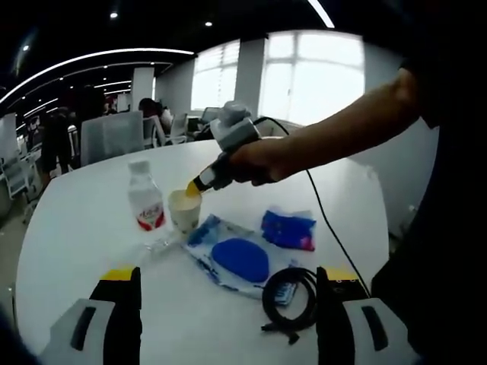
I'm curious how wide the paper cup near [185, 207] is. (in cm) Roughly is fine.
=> 5 cm.
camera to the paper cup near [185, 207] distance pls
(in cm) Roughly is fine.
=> 28 cm.
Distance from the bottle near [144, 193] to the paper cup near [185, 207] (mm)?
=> 85 mm.
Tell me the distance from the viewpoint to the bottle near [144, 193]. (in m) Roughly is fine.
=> 0.21 m.
